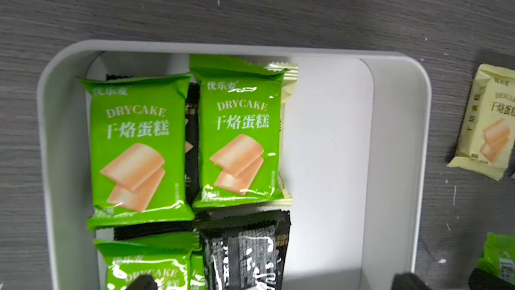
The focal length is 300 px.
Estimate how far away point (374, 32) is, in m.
0.21
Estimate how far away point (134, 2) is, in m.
0.17
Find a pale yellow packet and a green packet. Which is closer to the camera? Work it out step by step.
Pale yellow packet: pixel (499, 86), depth ~ 23.0 cm
Green packet: pixel (135, 107), depth ~ 14.8 cm
Depths: 14.8 < 23.0
Closer: green packet
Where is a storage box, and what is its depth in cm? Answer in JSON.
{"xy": [356, 120], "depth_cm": 21.5}
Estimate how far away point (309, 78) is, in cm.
20.2
